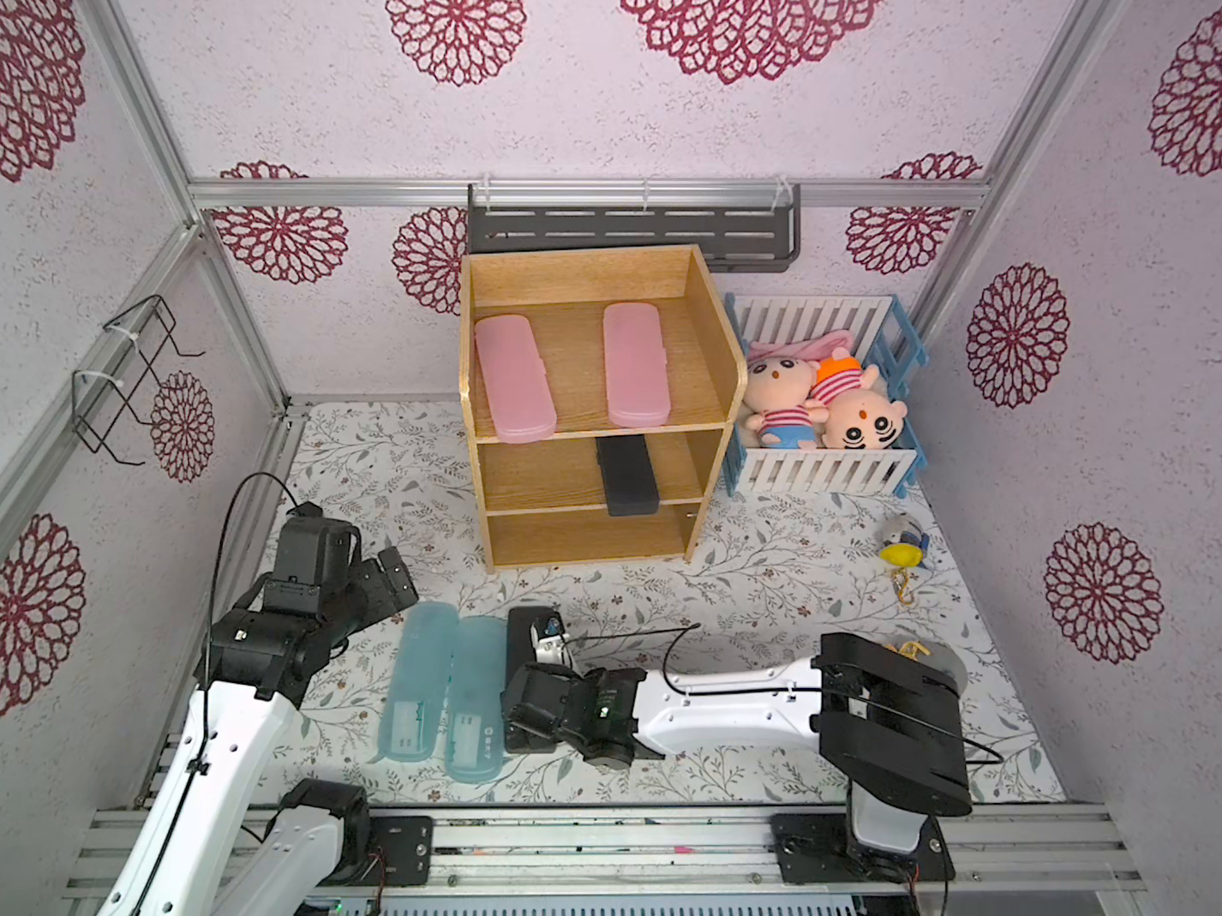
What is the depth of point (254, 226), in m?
1.004
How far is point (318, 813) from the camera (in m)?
0.642
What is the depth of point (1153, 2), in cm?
71.9
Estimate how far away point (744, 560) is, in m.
1.013
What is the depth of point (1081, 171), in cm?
81.4
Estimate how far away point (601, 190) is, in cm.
93.7
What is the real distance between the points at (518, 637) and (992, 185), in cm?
95.6
